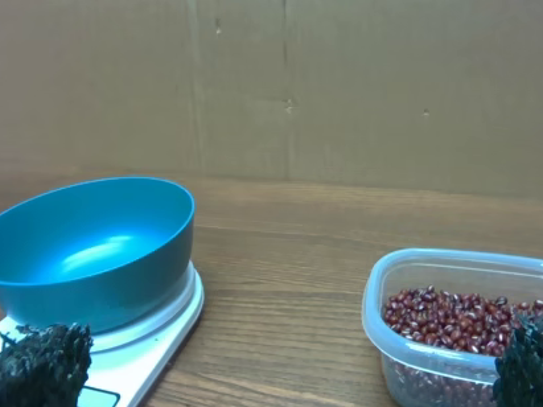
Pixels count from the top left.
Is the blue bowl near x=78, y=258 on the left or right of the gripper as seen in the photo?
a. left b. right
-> a. left
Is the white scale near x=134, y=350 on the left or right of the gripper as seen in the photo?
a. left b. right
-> a. left
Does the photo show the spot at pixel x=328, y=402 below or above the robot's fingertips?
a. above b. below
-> b. below
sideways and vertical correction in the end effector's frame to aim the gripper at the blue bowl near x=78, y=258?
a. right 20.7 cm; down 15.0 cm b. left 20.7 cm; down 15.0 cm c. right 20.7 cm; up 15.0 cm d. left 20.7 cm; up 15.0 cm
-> b. left 20.7 cm; down 15.0 cm
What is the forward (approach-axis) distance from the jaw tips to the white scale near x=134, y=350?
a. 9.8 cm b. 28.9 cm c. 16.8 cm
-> c. 16.8 cm
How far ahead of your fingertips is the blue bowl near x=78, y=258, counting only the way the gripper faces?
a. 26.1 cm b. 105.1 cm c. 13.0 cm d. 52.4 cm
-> a. 26.1 cm
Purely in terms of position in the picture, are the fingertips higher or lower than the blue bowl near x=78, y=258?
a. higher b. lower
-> b. lower
